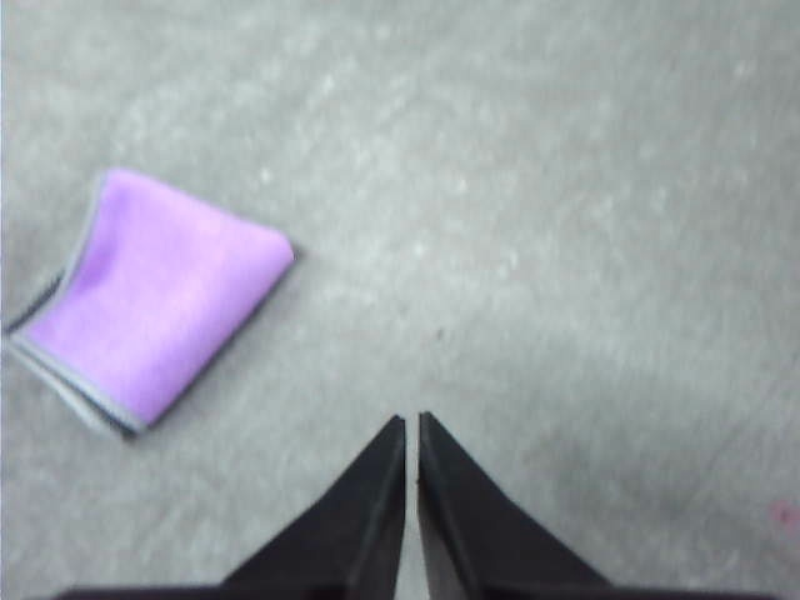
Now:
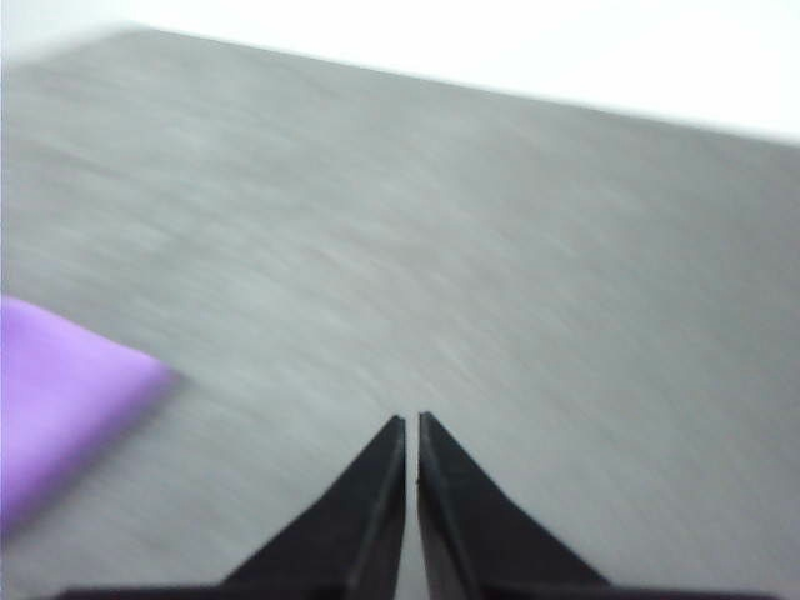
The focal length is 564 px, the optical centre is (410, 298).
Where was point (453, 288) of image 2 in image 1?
[613, 145]
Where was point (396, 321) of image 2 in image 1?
[545, 190]
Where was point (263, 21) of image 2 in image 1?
out of view
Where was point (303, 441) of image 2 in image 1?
[446, 329]
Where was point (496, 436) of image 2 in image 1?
[674, 328]
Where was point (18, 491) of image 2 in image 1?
[169, 376]
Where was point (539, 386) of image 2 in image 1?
[729, 268]
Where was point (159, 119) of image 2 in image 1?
out of view
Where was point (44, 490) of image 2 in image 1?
[194, 373]
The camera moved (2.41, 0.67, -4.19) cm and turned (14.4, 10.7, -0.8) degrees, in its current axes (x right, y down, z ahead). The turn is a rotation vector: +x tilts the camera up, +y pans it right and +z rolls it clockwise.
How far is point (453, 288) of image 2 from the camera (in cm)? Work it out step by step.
In image 1: (613, 145)
Lens distortion: small
With the camera's turn undone = (613, 145) rotated by (-14.4, -10.7, 0.8) degrees = (496, 296)
Disparity in x = 496 - 453 = 43 px
Pixels from centre = 496 - 410 = 86 px
Depth = (focal length × move right - pixels from centre × move ahead) / disparity = (564 × 2.41 - 86 × (-4.19)) / 43 = (1359.24 - (-360.34)) / 43 = 1719.58 / 43 = 40.0 cm
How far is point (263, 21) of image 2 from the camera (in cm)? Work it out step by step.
In image 1: out of view, so can't triangulate
Estimated depth ≈ 75.4 cm
